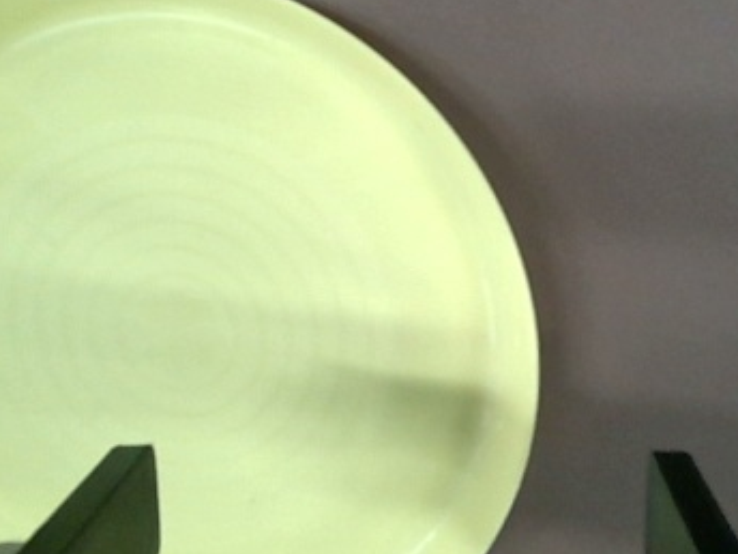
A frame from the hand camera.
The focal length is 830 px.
- TCP approach offset of the yellow plate at x=151, y=312: 4.8 centimetres
